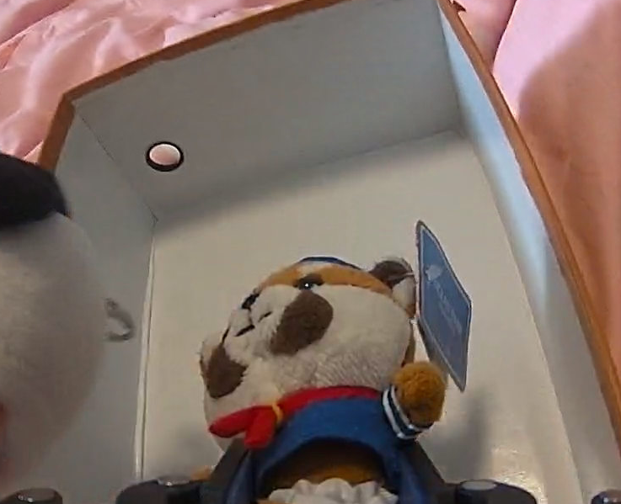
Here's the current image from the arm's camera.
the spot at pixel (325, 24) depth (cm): 32.0
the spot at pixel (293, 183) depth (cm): 39.6
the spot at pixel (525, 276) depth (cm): 29.5
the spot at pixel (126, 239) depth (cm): 37.4
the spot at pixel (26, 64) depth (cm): 58.4
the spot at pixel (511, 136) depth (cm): 22.6
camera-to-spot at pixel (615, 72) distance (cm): 29.9
